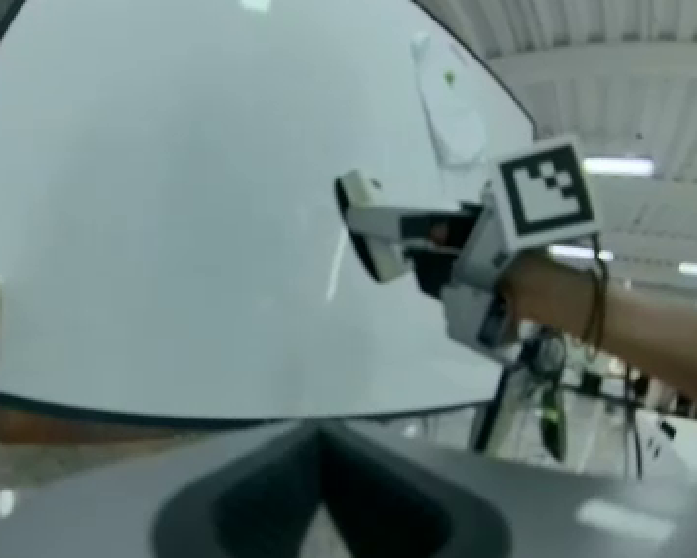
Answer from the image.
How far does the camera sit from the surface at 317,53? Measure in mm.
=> 406 mm from the camera.
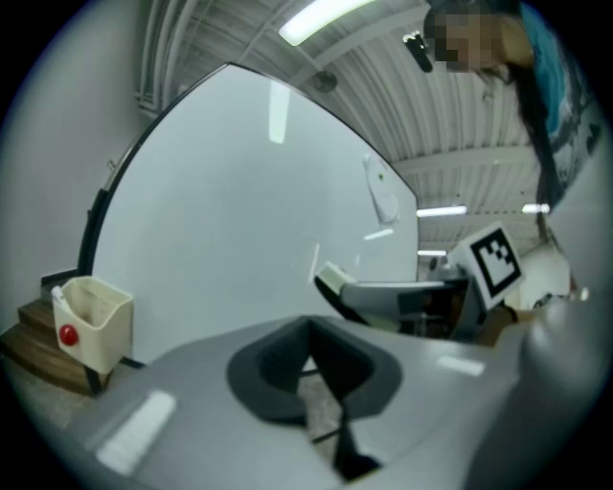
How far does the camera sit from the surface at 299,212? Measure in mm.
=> 346 mm from the camera.
